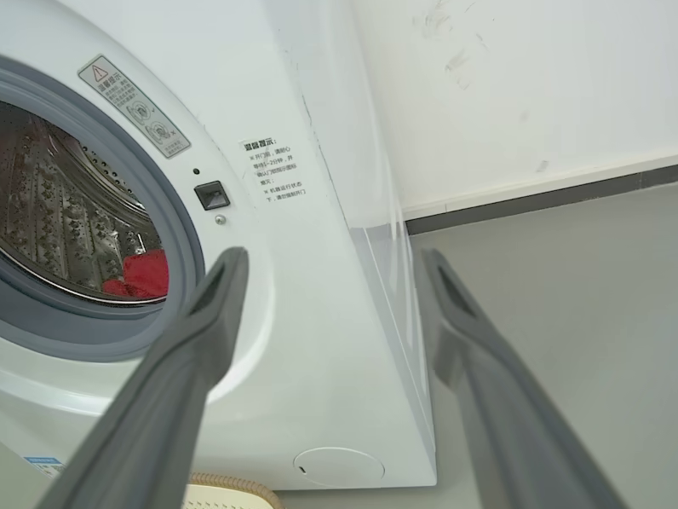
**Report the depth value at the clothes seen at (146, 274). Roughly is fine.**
It's about 64 cm away.

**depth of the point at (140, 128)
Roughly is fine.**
30 cm.

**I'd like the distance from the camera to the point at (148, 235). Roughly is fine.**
About 72 cm.

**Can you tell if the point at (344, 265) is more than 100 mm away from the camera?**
yes

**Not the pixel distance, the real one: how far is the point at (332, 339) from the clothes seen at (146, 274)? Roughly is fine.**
Best guess: 38 cm.

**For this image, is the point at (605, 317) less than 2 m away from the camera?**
yes

